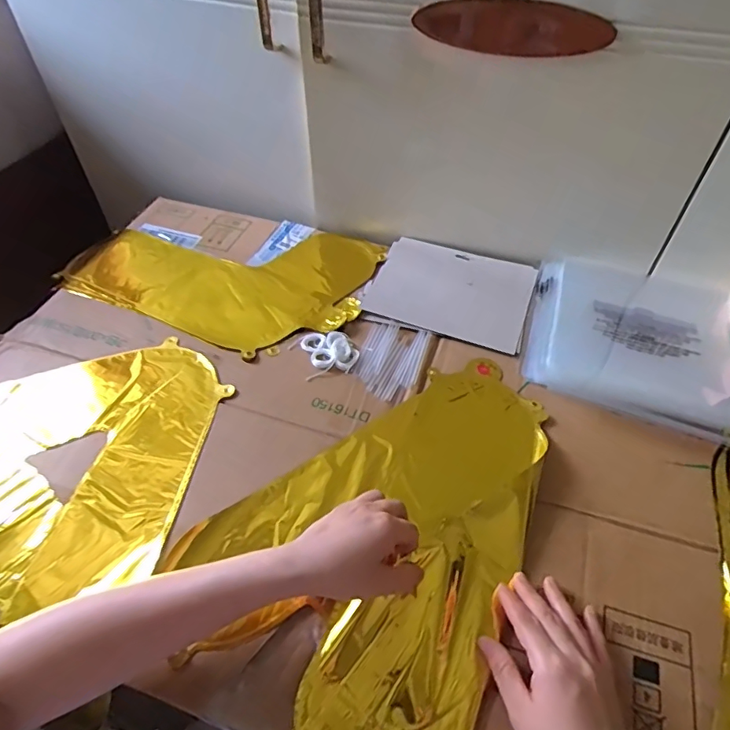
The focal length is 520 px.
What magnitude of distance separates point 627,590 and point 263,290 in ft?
1.676

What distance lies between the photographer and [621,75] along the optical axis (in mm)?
590

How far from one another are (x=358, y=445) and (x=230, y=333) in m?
0.228

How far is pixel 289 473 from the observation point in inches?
19.50

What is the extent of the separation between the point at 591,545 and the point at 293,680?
10.71 inches

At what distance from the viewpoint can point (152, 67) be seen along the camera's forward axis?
845 mm

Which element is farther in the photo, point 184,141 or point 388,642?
point 184,141

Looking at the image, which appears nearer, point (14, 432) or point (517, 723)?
point (517, 723)

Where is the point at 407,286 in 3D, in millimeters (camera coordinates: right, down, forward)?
(55, -101, 666)

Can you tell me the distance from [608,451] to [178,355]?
0.476 m

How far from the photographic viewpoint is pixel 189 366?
588 mm

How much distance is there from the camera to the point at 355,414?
551 mm

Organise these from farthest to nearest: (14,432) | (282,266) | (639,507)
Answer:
(282,266)
(14,432)
(639,507)

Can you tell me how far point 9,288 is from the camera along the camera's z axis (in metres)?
1.257

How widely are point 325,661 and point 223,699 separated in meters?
0.079

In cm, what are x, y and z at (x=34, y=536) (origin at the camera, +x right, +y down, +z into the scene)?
(-29.7, 15.4, 46.5)

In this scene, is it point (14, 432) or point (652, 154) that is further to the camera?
point (652, 154)

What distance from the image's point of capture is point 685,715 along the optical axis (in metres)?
0.378

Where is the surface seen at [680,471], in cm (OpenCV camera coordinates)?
(30.5, 10.3, 50.1)

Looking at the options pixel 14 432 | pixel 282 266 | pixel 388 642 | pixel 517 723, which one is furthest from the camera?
pixel 282 266

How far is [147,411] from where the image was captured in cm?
55.2

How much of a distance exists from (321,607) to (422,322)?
339mm

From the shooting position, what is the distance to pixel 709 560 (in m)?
0.442
